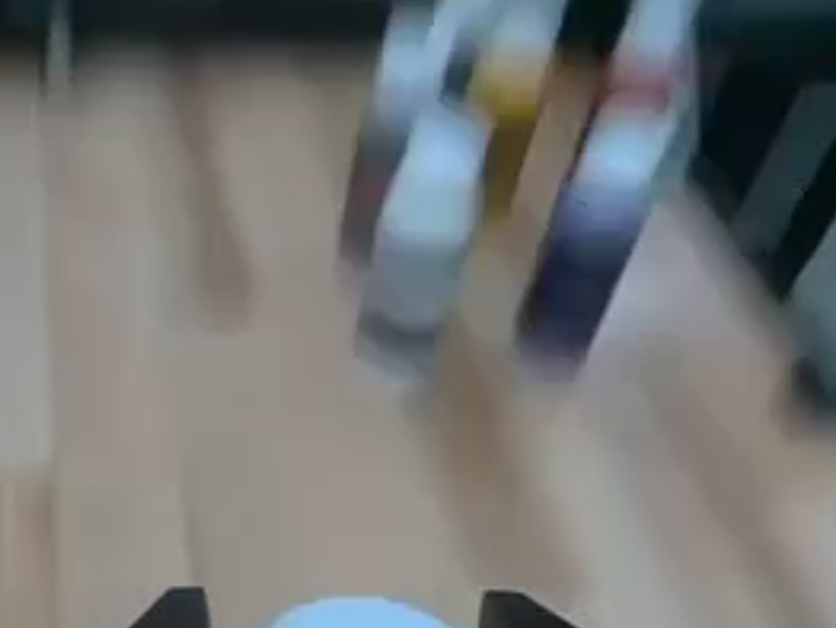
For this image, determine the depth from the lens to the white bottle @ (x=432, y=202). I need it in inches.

Around 14.0 inches

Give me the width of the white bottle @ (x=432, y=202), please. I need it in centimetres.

Around 3.3 centimetres

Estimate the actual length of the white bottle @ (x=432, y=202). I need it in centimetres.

Around 9.3 centimetres

